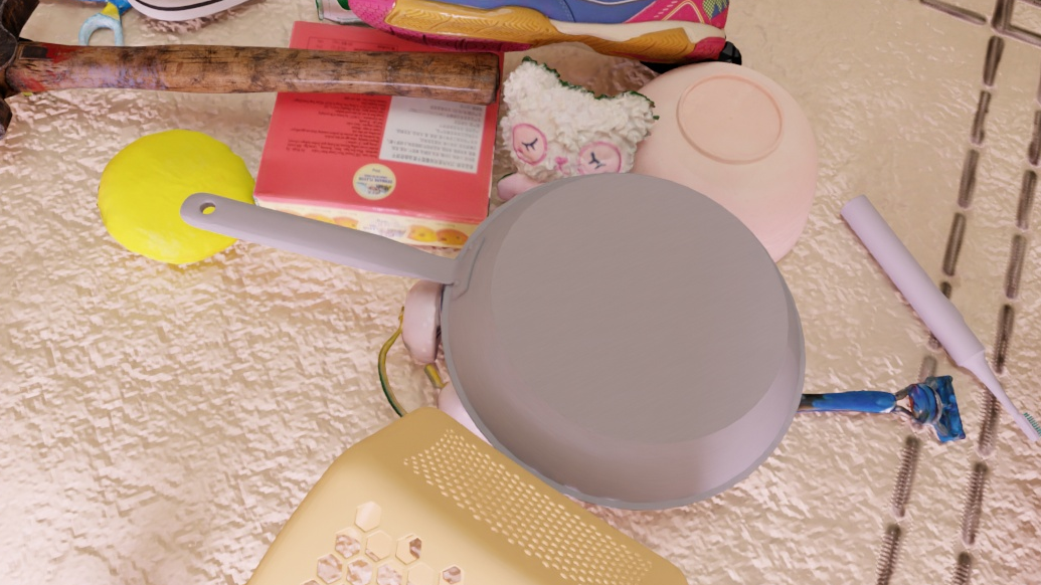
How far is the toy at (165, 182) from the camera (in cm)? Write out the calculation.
Edges: (97, 198), (254, 199)
Real size ≈ 9.6 cm
Apparent size = √((254 - 97)² + (199 - 198)²) = 157 px
Focal length ≈ 920 px
Distance from the camera = focal length × real size / apparent size = 920 × 9.6 / 157 = 56.3 cm
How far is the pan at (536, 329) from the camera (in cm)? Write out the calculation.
Edges: (206, 195), (643, 510)
Real size ≈ 28.9 cm
Apparent size = √((643 - 206)² + (510 - 195)²) = 539 px
Distance from the camera = focal length × real size / apparent size = 920 × 28.9 / 539 = 49.3 cm
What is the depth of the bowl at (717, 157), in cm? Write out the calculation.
Edges: (640, 90), (813, 200)
Real size ≈ 13.2 cm
Apparent size = √((813 - 640)² + (200 - 90)²) = 205 px
Distance from the camera = focal length × real size / apparent size = 920 × 13.2 / 205 = 59.2 cm
